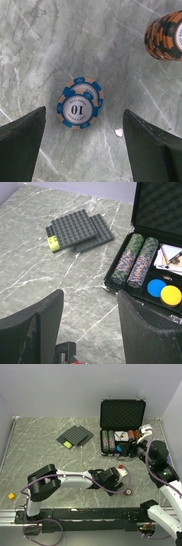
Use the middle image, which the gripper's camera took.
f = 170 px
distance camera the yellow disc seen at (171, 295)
About 41 cm from the camera.
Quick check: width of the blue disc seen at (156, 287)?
Looks like 4 cm.
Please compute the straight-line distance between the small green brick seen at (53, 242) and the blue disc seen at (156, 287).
Straight line: 35 cm.
